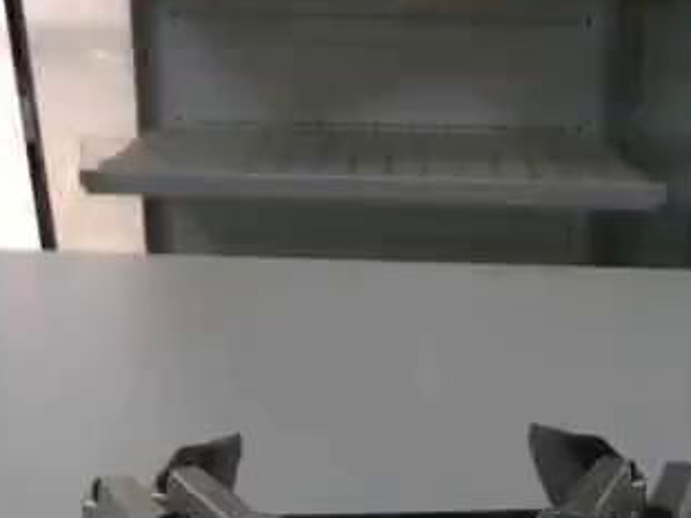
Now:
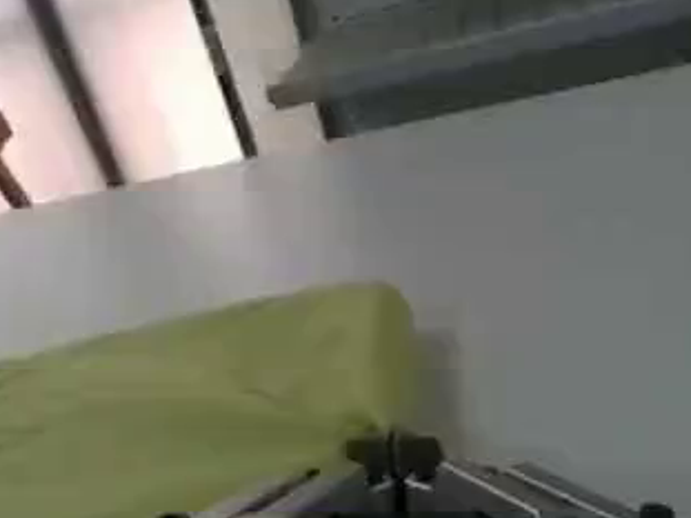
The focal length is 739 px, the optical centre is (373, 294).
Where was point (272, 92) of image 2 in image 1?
[87, 176]
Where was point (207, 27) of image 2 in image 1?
[26, 98]
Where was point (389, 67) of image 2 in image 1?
[203, 180]
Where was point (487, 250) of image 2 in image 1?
[129, 400]
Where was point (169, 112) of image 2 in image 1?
out of view
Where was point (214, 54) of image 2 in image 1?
[27, 125]
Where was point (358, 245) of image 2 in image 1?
[26, 368]
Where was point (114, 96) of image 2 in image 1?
out of view
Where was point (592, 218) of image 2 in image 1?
[230, 390]
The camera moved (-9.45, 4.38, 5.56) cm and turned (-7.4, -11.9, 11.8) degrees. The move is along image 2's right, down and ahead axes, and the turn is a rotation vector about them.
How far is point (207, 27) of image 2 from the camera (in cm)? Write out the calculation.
In image 1: (26, 98)
Lens distortion: small
Corrected for the turn = (26, 98) rotated by (7.4, 11.9, -11.8) degrees = (149, 70)
Shift in x = 149 - 207 = -58 px
Pixels from centre = 149 - 373 = -224 px
Depth = (focal length * move right - pixels from centre * move ahead) / shift = (739 * (-9.45) - (-224) * 5.56) / (-58) = (-6983.55 - (-1245.44)) / (-58) = -5738.11 / (-58) = 98.9 cm
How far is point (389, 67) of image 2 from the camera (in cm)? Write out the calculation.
In image 1: (203, 180)
Lens distortion: small
Corrected for the turn = (203, 180) rotated by (7.4, 11.9, -11.8) degrees = (327, 107)
Shift in x = 327 - 389 = -62 px
Pixels from centre = 327 - 373 = -46 px
Depth = (focal length * move right - pixels from centre * move ahead) / shift = (739 * (-9.45) - (-46) * 5.56) / (-62) = (-6983.55 - (-255.76)) / (-62) = -6727.79 / (-62) = 108.5 cm
